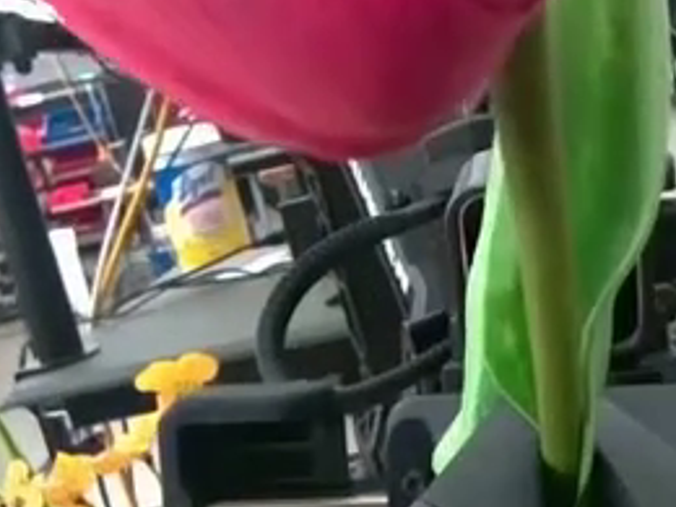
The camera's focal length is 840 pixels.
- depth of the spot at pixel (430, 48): 6.4 centimetres
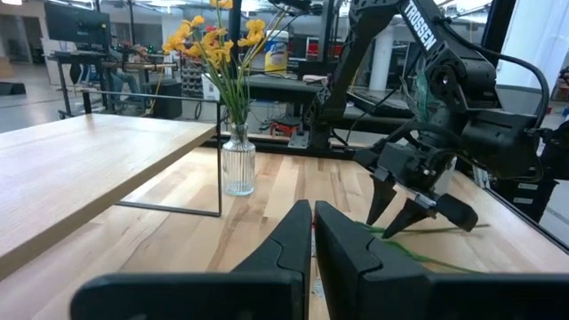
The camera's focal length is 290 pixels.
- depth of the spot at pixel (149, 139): 34.1 centimetres
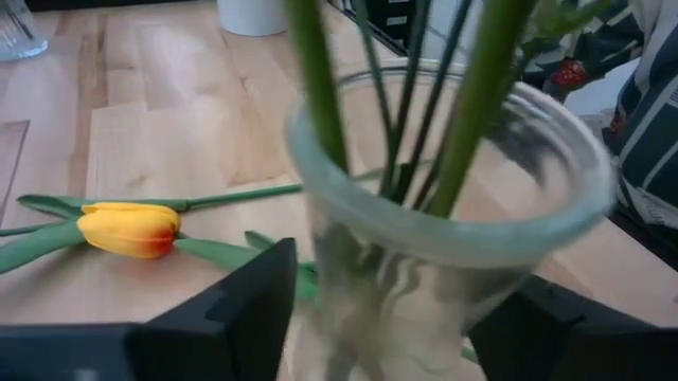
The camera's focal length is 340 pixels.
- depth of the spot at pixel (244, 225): 22.8 centimetres
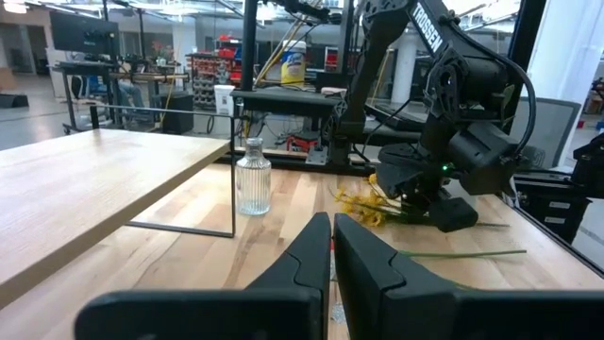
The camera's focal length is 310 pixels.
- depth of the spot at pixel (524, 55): 61.6 centimetres
